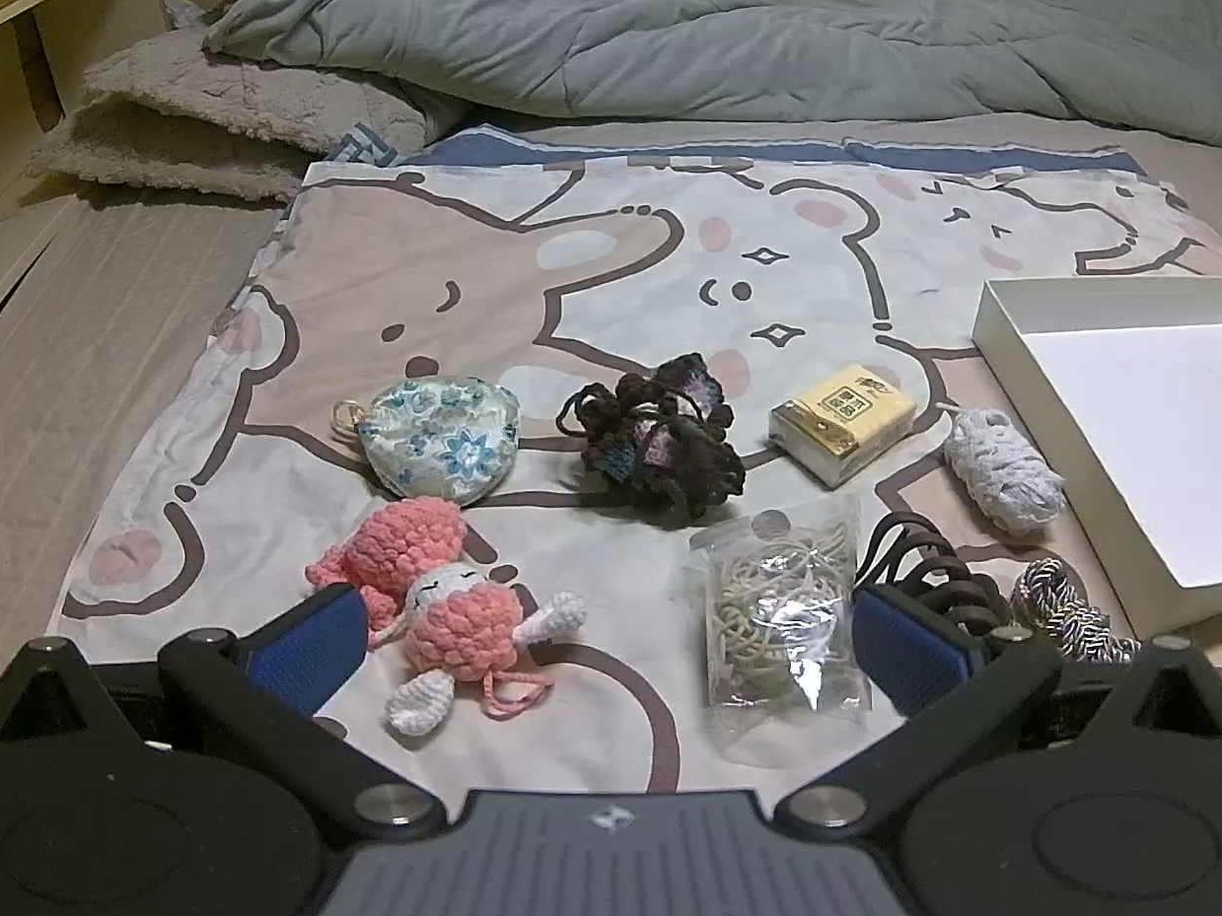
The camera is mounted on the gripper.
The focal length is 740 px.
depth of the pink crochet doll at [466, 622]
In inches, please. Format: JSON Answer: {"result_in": 12.0}
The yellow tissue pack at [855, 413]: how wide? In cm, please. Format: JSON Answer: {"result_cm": 5.6}
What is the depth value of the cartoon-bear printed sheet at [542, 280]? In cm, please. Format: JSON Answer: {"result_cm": 56.7}
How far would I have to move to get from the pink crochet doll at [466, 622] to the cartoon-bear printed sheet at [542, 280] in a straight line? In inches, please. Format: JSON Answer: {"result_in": 12.9}
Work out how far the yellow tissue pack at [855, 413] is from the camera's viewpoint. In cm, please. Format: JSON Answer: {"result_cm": 40.6}
